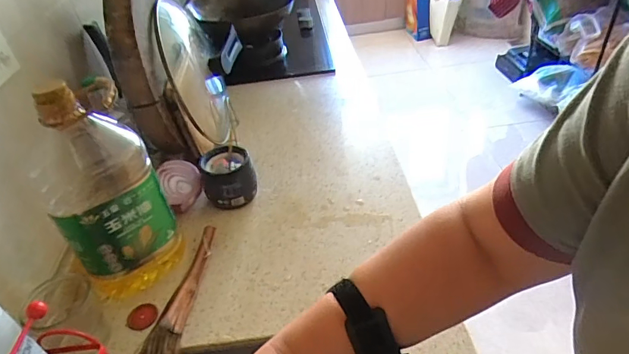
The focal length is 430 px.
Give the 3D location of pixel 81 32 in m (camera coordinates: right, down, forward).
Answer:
(-0.482, -0.298, 0.890)

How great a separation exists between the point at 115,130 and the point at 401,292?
18.80 inches

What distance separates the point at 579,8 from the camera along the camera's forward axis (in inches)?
85.36

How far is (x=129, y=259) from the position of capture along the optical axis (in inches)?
25.74

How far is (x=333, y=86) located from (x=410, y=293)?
39.09 inches

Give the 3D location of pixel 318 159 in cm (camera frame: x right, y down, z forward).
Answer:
(1.0, -3.9, 94.9)

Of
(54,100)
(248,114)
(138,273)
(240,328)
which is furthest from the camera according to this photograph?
(248,114)

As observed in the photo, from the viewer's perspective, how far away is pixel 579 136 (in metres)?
0.262

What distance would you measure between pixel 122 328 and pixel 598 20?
7.168 ft

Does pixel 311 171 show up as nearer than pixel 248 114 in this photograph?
Yes

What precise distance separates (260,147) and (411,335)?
71.1 centimetres

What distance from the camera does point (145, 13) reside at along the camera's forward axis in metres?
0.805

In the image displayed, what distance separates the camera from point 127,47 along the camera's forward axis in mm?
755

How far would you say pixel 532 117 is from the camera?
2435 millimetres

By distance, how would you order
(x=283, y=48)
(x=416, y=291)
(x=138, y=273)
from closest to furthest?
1. (x=416, y=291)
2. (x=138, y=273)
3. (x=283, y=48)

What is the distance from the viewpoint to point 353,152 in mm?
949

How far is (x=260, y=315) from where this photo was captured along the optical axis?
0.655 m

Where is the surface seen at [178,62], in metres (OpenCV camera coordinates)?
(-0.294, -0.249, 0.933)

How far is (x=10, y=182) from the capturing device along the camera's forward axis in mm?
642

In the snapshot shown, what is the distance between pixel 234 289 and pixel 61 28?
610 millimetres

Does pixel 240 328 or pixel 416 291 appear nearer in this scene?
pixel 416 291

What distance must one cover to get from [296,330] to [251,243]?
1.390ft

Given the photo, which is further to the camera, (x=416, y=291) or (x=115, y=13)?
(x=115, y=13)
